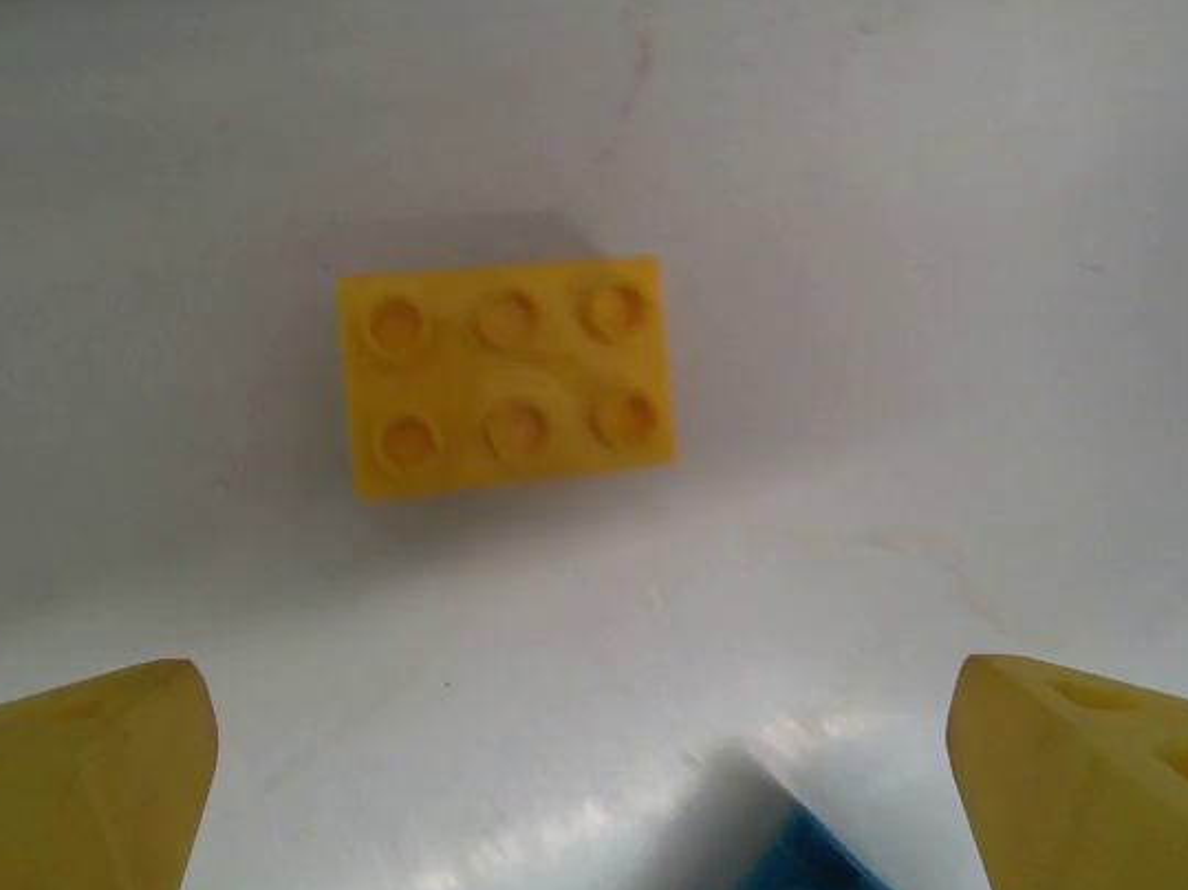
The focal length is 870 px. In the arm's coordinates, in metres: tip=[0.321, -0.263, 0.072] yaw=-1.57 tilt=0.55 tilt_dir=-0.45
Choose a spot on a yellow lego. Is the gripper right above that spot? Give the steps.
Yellow lego: pixel (503, 377)
Spot straight below the gripper: (498, 604)
Gap right in the picture ≈ -0.002 m
Gap up in the picture ≈ 0.036 m
Picture right, in the arm's axes = (cos(yaw), sin(yaw)) = (cos(-1.57), sin(-1.57)) = (0.001, -1.000)
Picture up, in the arm's axes = (-sin(yaw), cos(yaw)) = (1.000, 0.001)
Move = gap right × picture right + gap up × picture up = -0.002 × (0.001, -1.000) + 0.036 × (1.000, 0.001) = (0.036, 0.002) m
Target = tip + move = (0.321, -0.263) + (0.036, 0.002) = (0.357, -0.261) m
Distance to move = √(0.036² + 0.002²) = 0.036 m
Lined up (within 0.02 m)? 0.036 ≥ 0.02, so no
